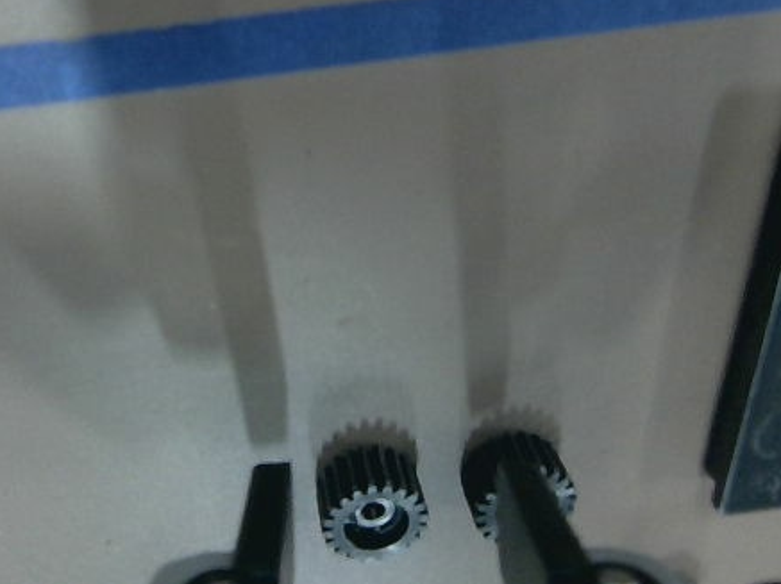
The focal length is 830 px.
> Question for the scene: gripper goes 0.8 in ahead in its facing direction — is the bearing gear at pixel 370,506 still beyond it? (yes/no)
no
